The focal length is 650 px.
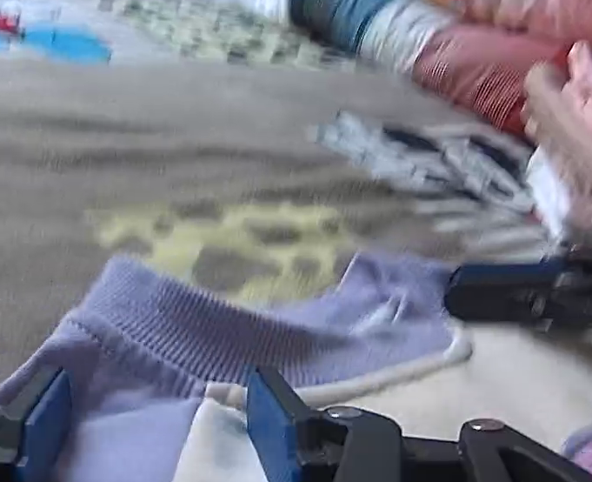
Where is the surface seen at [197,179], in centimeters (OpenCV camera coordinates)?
(-5.1, -3.2, 33.3)

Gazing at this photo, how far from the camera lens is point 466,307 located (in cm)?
24.7

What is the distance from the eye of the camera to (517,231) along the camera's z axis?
0.44 meters

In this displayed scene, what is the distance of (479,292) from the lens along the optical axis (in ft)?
0.80

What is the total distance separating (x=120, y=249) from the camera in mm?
251

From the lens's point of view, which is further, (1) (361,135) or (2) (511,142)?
(2) (511,142)

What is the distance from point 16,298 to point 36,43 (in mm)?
351

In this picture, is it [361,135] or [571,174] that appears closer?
[571,174]

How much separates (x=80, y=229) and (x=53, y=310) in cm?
5.9

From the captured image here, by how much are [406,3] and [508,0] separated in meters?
0.14

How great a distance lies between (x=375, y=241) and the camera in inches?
13.51

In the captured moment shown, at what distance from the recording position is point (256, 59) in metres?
0.66

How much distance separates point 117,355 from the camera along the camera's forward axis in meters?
0.16

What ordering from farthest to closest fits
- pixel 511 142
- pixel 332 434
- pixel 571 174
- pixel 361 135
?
1. pixel 511 142
2. pixel 361 135
3. pixel 571 174
4. pixel 332 434

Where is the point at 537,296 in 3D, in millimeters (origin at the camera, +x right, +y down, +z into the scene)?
(90, 20, 228)

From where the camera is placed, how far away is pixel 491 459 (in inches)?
3.50

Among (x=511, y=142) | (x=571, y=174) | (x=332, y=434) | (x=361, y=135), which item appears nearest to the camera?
(x=332, y=434)

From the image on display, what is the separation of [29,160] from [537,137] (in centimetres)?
42.1

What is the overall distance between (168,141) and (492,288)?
0.21 meters

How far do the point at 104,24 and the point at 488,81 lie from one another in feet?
1.37

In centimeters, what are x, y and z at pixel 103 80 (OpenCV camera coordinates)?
(-13.2, -11.3, 43.1)

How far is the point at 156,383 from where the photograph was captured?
16.6 centimetres
